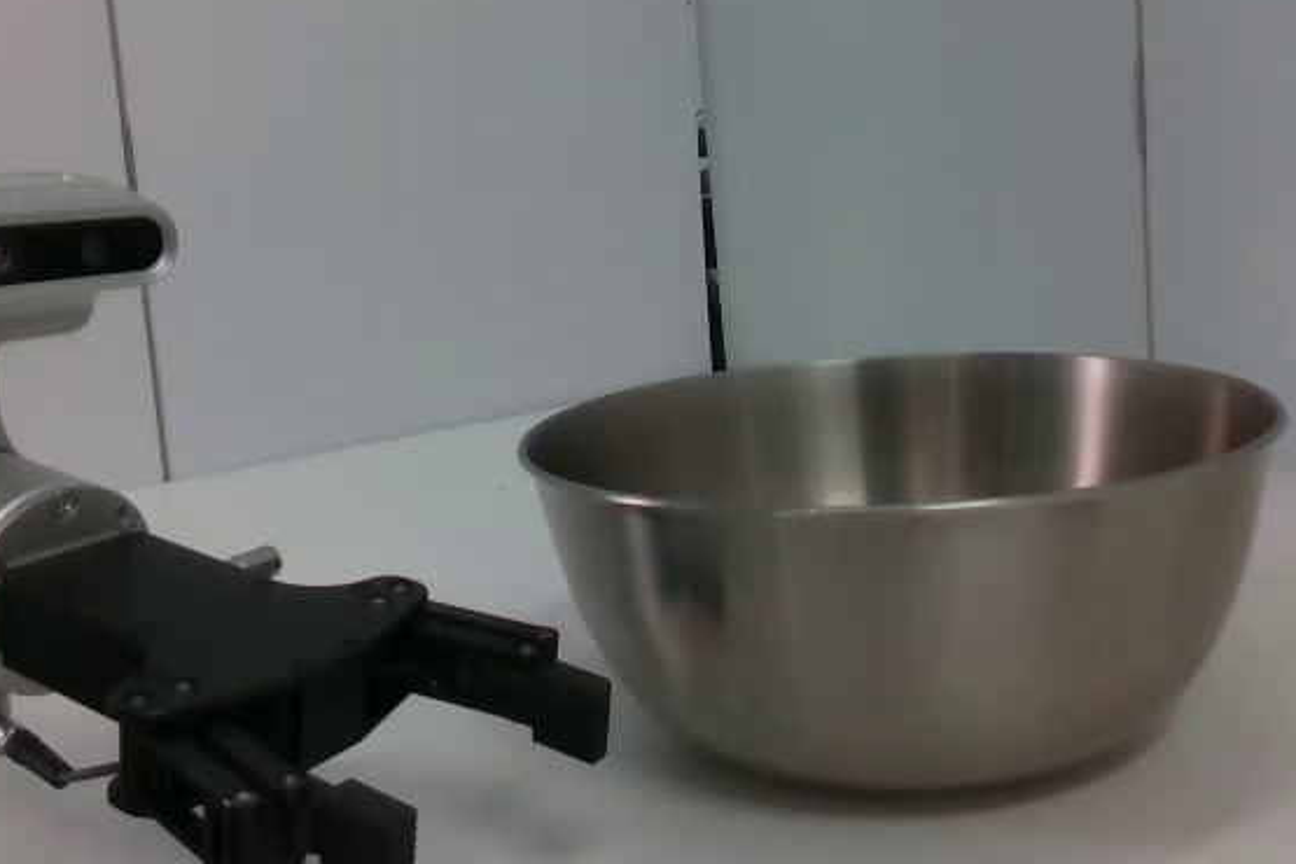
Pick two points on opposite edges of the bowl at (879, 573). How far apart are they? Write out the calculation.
Actual size ≈ 17.5 cm
Opposite edges: (566, 572), (1241, 572)
Size in pixels = 1241 − 566 = 675 px
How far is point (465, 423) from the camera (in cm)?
94.6
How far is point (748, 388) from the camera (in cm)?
51.0
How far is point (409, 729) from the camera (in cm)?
43.8
